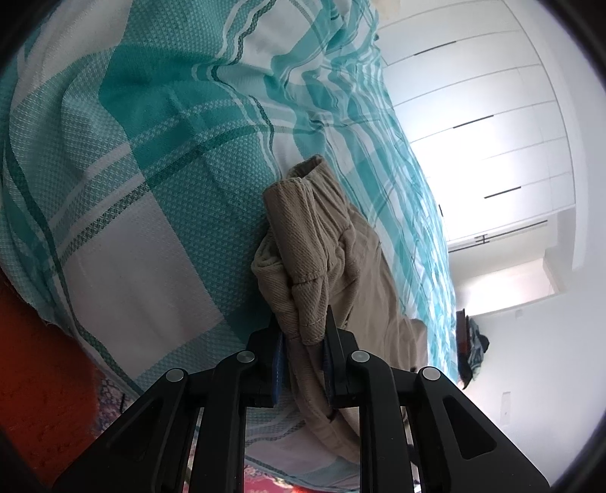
The depth of the surface at (251, 328) is 117 millimetres.
The surface at (301, 199) is at a depth of 97 millimetres.
The distance separating the surface at (434, 183) and the surface at (251, 328) is roughly 2472 millimetres.
From where the picture was taken, the surface at (472, 202) is about 1922 millimetres away.
The surface at (211, 375) is at a depth of 71 millimetres.
Seen from the camera, the surface at (434, 183) lies at a depth of 2029 millimetres.
